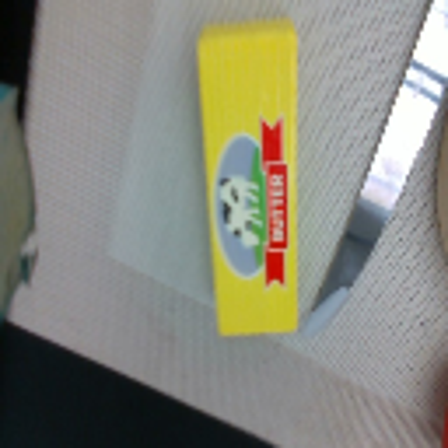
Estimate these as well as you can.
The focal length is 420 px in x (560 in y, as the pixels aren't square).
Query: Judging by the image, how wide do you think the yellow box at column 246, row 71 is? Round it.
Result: 4 cm
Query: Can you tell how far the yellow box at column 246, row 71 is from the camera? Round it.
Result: 16 cm
